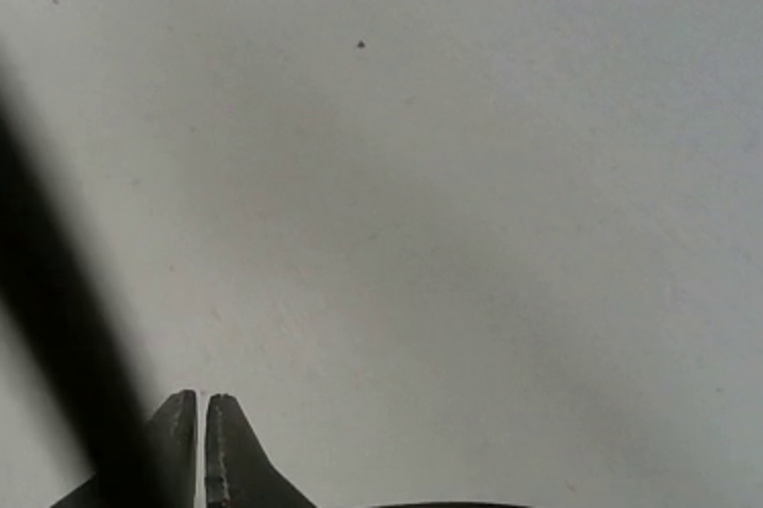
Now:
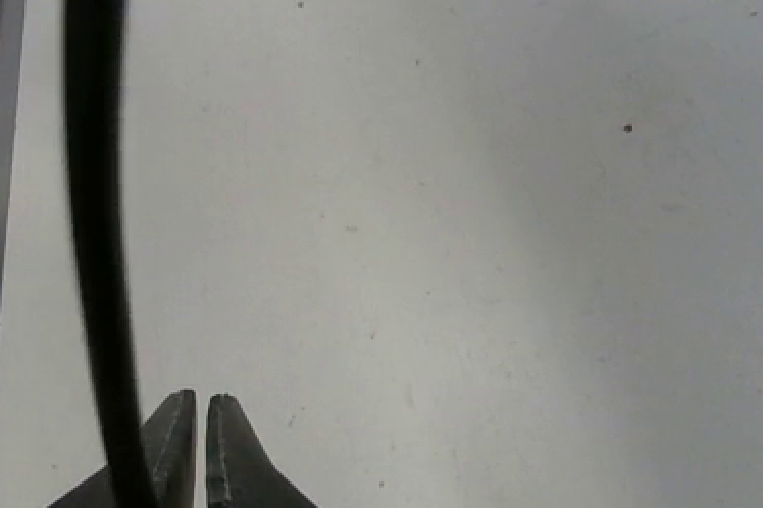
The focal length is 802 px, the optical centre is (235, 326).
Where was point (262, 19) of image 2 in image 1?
[21, 21]
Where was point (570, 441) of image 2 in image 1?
[362, 314]
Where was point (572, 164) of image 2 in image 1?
[320, 85]
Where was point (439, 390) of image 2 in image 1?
[241, 302]
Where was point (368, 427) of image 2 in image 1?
[183, 350]
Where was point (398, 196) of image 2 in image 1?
[174, 146]
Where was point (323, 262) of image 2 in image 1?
[116, 219]
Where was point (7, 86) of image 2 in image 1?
out of view
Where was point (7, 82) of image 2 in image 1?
out of view
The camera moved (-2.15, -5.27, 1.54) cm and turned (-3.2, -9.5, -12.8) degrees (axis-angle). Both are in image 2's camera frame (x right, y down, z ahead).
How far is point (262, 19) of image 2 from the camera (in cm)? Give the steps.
In image 1: (21, 21)
Lens distortion: small
With the camera's turn undone = (21, 21) rotated by (3.2, 9.5, 12.8) degrees = (231, -49)
Shift in y = -49 - 19 = -68 px
Pixels from centre = -49 - 326 = -375 px
Depth = (focal length · move down - pixels from centre · move ahead) / shift = (802 · (-5.27) - (-375) · 1.54) / (-68) = (-4226.54 - (-577.5)) / (-68) = -3649.04 / (-68) = 53.7 cm
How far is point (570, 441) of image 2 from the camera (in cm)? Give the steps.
In image 1: (362, 314)
Lens distortion: small
With the camera's turn undone = (362, 314) rotated by (3.2, 9.5, 12.8) degrees = (507, 313)
Shift in y = 313 - 441 = -128 px
Pixels from centre = 313 - 326 = -13 px
Depth = (focal length · move down - pixels from centre · move ahead) / shift = (802 · (-5.27) - (-13) · 1.54) / (-128) = (-4226.54 - (-20.02)) / (-128) = -4206.52 / (-128) = 32.9 cm
